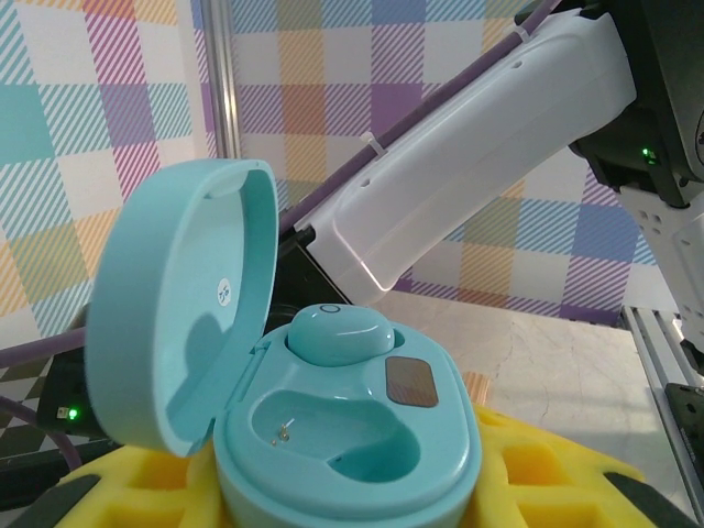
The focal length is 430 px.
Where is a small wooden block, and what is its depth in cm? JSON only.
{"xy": [477, 382], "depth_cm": 50.2}
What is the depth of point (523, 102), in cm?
20.2
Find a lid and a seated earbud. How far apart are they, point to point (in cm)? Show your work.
Lid: pixel (184, 281), depth ≈ 7.1 cm
Seated earbud: pixel (328, 334), depth ≈ 8.2 cm
Offset across the image ≈ 2.6 cm
Depth offset = 8.2 − 7.1 = 1.1 cm
Total distance = √(offset across the image² + depth offset²) = √(2.6² + 1.1²) = 2.8 cm
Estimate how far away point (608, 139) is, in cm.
25.3
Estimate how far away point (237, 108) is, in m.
0.84
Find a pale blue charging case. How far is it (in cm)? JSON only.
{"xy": [319, 448], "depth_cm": 6.5}
